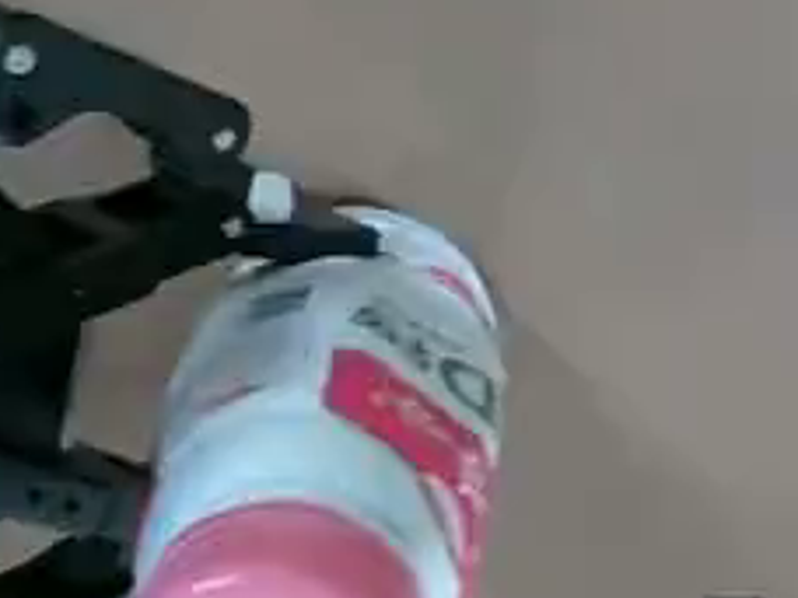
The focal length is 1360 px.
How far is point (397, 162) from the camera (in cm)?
34.7
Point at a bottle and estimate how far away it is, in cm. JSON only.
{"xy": [306, 564], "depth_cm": 15.7}
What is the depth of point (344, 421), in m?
0.19
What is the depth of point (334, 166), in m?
0.35
